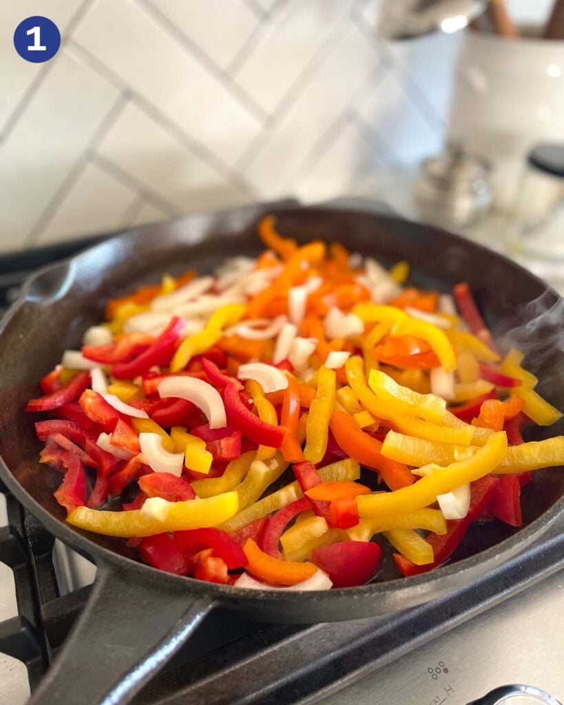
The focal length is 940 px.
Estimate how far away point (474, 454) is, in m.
0.46
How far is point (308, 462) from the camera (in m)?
0.48
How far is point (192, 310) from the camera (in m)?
0.59
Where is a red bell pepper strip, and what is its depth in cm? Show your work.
Position in the image: (452, 529)
Edge pixels: (408, 575), (498, 479)
Size in pixels = sqrt((498 - 408)**2 + (575 - 479)**2) = 132 px
Actual size ~ 6.5 cm
Distance from the camera = focal length * actual size / size in pixels = 940 * 6.5 / 132 = 46.3 cm
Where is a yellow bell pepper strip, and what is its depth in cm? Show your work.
Position in the image: (152, 524)
Edge pixels: (69, 523), (235, 509)
Size in pixels = sqrt((235 - 69)**2 + (523 - 509)**2) = 167 px
Actual size ~ 7.9 cm
Distance from the camera = focal length * actual size / size in pixels = 940 * 7.9 / 167 = 44.5 cm
